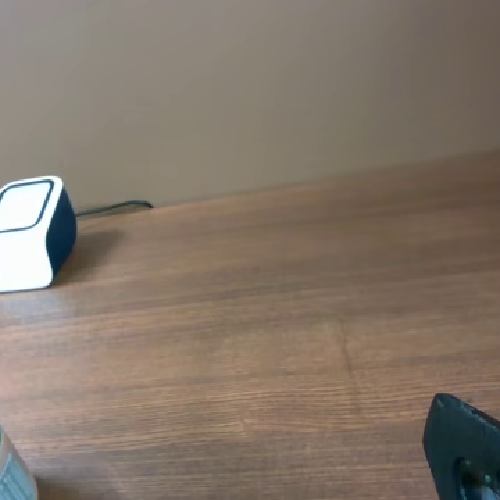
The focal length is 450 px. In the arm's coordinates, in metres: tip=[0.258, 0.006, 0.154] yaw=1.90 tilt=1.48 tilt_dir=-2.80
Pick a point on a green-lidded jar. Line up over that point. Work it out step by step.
Green-lidded jar: pixel (7, 479)
Spot straight below the gripper: below the image
Offset right in the image ~ -0.126 m
Offset up in the image ~ 0.074 m
Image right, in the arm's axes = (cos(yaw), sin(yaw)) = (cos(1.90), sin(1.90)) = (-0.323, 0.946)
Image up, in the arm's axes = (-sin(yaw), cos(yaw)) = (-0.946, -0.323)
Move = offset right * image right + offset up * image up = -0.126 * (-0.323, 0.946) + 0.074 * (-0.946, -0.323) = (-0.029, -0.143) m
Goal = tip + move = (0.258, 0.006) + (-0.029, -0.143) = (0.229, -0.137) m
Distance to move = sqrt((-0.029)**2 + (-0.143)**2) = 0.146 m
Already lined up (within 0.02 m)? 0.146 >= 0.02, so no
